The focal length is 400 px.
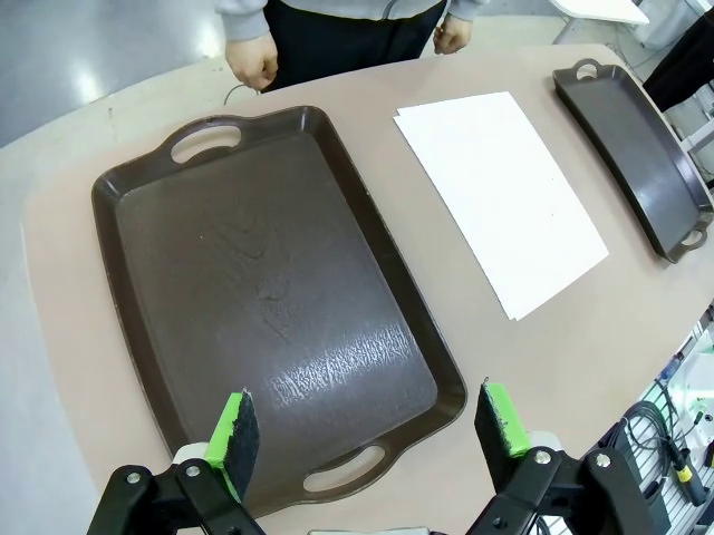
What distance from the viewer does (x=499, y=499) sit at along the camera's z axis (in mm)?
75

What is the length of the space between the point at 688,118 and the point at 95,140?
3757mm

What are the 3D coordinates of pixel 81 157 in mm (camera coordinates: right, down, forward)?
(-1083, -452, 1289)

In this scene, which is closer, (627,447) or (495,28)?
(627,447)

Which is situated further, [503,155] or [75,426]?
[503,155]

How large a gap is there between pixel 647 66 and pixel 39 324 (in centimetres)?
372.9

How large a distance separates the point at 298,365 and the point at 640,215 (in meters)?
0.57

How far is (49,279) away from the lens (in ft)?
1.18

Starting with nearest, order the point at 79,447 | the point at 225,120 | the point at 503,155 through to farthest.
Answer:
the point at 79,447 → the point at 225,120 → the point at 503,155

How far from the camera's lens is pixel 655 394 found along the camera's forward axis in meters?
0.63

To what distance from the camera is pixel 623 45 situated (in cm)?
231.5

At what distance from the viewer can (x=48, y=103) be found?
1306 mm

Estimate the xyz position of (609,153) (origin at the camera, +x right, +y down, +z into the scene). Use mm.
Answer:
(413, -194, 549)

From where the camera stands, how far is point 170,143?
0.40 meters

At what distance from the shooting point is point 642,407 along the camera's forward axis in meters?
0.60

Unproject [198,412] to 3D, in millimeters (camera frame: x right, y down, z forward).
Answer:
(-152, 135, 352)

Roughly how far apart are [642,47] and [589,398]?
11.734 feet

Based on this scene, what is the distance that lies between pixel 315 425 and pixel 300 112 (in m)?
0.35

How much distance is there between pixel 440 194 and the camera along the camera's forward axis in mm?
481

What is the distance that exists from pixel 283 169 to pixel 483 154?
26.9 centimetres

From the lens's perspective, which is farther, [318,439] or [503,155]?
[503,155]

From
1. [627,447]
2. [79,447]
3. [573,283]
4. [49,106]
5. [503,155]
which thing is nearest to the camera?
[79,447]

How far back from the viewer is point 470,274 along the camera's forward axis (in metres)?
0.46
